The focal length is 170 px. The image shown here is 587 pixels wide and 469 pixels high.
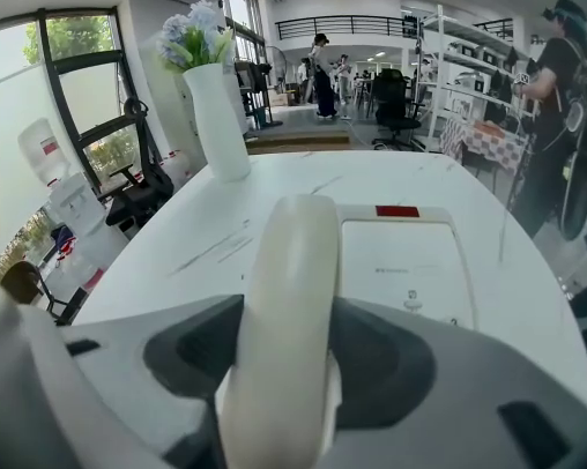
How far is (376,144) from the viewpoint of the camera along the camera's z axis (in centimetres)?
231.3

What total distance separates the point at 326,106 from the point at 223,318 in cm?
376.3

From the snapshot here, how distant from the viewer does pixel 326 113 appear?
291.7 cm

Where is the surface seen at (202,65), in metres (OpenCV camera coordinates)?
(-0.156, -0.287, 0.197)

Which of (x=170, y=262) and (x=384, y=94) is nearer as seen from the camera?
(x=170, y=262)

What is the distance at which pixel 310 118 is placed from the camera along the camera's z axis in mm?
3136

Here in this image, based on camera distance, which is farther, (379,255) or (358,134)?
(358,134)

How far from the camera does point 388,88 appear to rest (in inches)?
70.61

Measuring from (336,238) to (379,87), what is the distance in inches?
114.54

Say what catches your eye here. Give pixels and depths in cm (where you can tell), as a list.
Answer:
- counter (187, 255): 22.6 cm
- vase (216, 123): 28.4 cm
- handset (295, 255): 11.3 cm
- balcony railing (349, 25)

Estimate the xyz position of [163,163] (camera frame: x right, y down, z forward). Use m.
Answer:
(-1.530, -0.804, 1.653)

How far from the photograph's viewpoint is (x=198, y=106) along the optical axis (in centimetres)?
26.1

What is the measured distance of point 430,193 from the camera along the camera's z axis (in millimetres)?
268

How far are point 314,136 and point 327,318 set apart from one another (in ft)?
8.982

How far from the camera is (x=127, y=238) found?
122.9 cm

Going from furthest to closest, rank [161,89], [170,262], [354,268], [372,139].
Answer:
[372,139]
[161,89]
[170,262]
[354,268]

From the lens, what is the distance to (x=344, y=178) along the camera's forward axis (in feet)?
1.065

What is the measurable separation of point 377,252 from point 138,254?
338 millimetres
